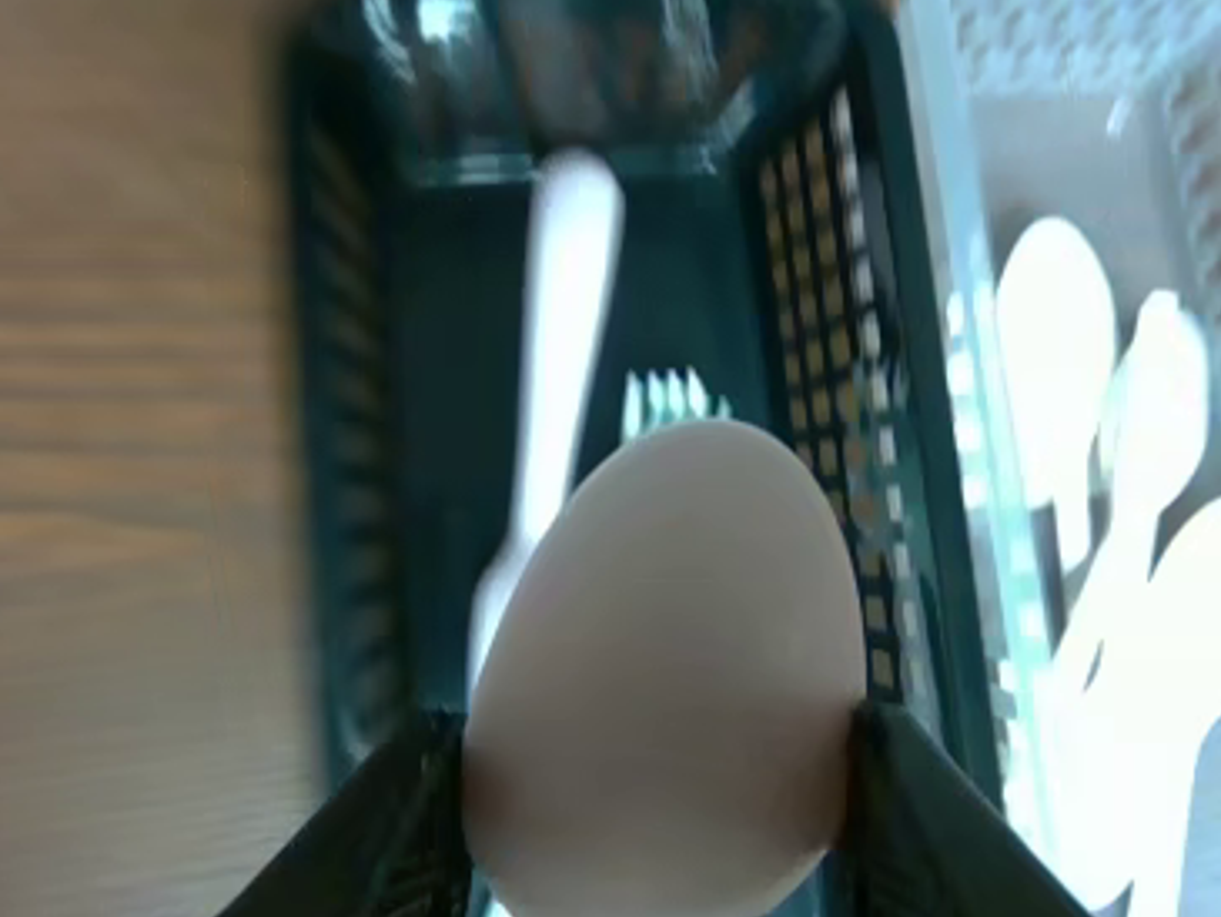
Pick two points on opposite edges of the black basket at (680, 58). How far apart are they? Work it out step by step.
Physical size ≈ 12.7 cm
Edge pixels: (301, 393), (942, 351)
Apparent size = √((942 - 301)² + (393 - 351)²) = 642 px
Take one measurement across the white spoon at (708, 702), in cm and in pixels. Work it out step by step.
Physical size ≈ 3.1 cm
Edge pixels: (473, 702), (854, 702)
Apparent size = 854 - 473 = 381 px
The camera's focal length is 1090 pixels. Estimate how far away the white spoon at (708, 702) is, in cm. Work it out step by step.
Distance from the camera = focal length · physical size / apparent size = 1090 · 3.1 / 381 = 8.9 cm
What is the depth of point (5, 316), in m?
0.271
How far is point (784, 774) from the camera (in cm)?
8.8
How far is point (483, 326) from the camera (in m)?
0.285
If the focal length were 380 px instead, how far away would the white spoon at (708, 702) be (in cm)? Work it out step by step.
Distance from the camera = focal length · physical size / apparent size = 380 · 3.1 / 381 = 3.1 cm
